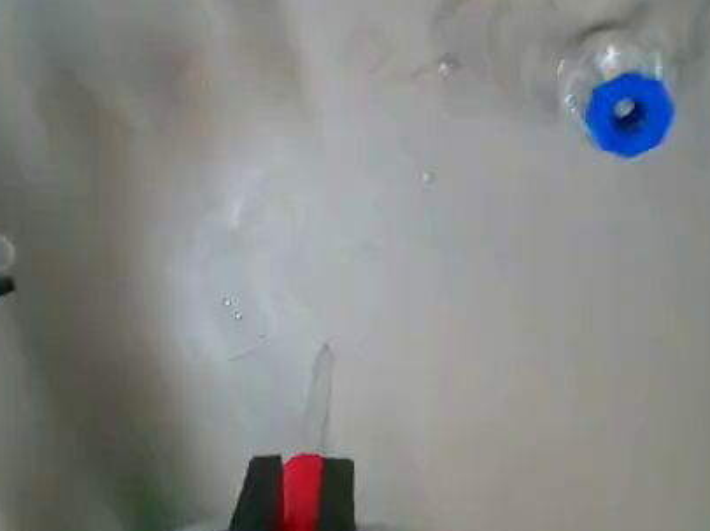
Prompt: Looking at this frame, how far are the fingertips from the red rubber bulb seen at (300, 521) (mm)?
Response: 17 millimetres.

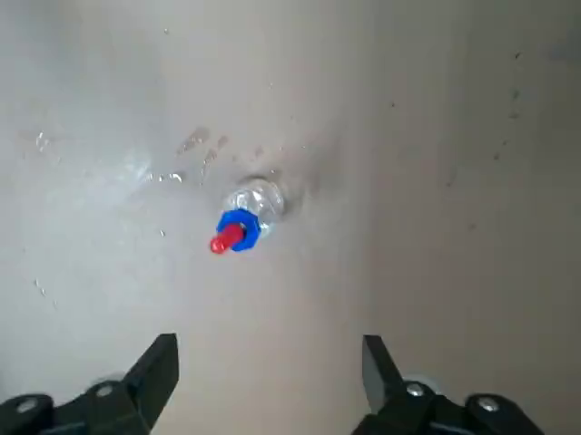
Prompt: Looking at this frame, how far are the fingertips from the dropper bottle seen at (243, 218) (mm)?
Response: 144 millimetres.

